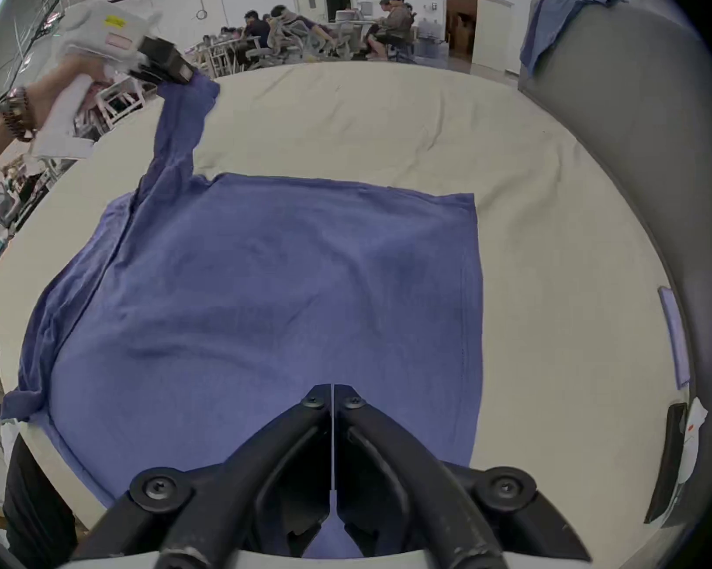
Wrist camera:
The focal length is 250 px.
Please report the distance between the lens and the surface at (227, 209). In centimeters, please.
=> 24.6
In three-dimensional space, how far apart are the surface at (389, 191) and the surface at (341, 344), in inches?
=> 6.9
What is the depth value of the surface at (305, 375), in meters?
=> 0.162
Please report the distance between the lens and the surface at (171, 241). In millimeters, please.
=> 221
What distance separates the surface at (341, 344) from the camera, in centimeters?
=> 17.4
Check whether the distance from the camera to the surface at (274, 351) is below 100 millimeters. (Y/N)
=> N
